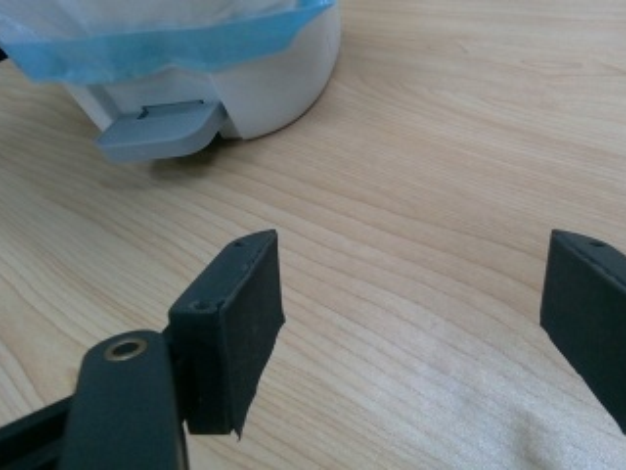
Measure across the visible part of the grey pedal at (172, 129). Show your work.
True size ≈ 7.0 cm
Opposite edges: (96, 140), (220, 123)
Apparent size = √((220 - 96)² + (140 - 123)²) = 125 px
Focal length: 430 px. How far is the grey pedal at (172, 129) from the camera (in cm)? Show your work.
Depth = focal length × true size / apparent size = 430 × 7.0 / 125 = 24.1 cm
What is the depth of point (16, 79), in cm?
40.4
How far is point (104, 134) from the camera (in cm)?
23.8
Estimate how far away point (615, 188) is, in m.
0.19
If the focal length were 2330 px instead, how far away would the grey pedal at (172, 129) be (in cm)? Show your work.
Depth = focal length × true size / apparent size = 2330 × 7.0 / 125 = 130.5 cm
